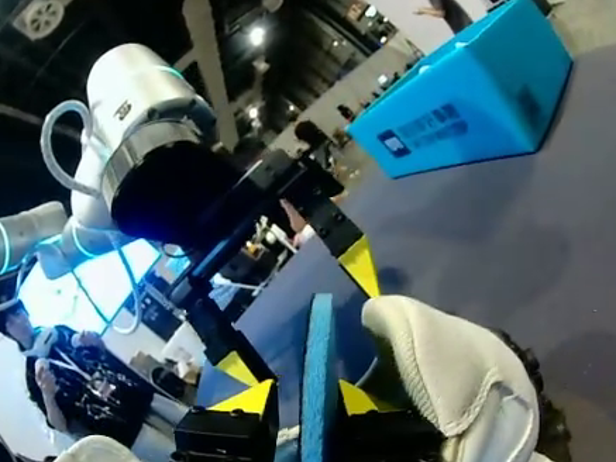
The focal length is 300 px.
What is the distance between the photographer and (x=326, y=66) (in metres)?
6.608

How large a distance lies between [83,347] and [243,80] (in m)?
7.324

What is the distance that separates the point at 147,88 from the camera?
20.1cm

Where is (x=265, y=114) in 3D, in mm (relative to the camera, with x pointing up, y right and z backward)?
(3024, -1068, -7206)

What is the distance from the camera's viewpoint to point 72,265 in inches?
17.82

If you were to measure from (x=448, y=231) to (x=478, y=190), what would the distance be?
68 mm

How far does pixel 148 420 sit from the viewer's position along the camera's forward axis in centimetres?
103.1

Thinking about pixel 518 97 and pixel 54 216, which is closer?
pixel 518 97

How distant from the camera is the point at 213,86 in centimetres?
637.6

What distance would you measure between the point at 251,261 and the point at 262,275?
0.627 feet

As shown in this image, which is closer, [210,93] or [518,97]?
[518,97]

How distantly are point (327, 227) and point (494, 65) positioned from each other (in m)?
0.270

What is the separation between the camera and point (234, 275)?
8.641 ft

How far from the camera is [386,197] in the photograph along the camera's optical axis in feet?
1.794

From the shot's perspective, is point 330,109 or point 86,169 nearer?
point 86,169

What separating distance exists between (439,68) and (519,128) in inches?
4.44

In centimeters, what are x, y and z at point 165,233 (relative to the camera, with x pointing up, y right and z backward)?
(0.1, -8.9, -17.1)

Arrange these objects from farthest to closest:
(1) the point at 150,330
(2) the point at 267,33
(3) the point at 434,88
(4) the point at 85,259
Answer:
(2) the point at 267,33 → (1) the point at 150,330 → (4) the point at 85,259 → (3) the point at 434,88

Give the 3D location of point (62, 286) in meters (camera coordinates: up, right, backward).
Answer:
(-0.272, -1.489, -1.323)

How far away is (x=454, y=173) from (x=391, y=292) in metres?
0.210

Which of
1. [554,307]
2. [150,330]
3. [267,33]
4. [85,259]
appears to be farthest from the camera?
[267,33]

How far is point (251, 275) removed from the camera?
2656 mm

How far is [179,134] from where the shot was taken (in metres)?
0.140
